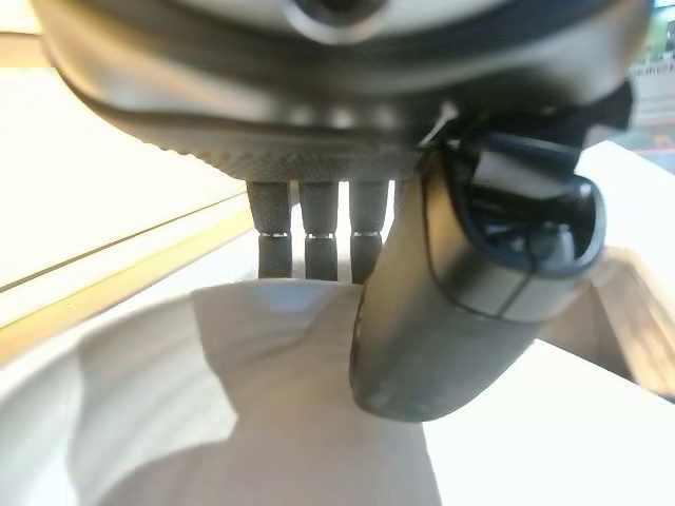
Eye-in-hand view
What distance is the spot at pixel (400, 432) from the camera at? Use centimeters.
It's 9.6 cm away.

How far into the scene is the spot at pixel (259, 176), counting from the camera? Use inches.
3.4 in, roughly.

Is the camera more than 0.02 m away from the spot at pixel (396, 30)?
Yes

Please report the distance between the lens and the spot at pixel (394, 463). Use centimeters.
It's about 9.4 cm away.

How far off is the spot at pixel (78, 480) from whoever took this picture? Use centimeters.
11.8 cm.

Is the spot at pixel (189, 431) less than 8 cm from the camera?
No

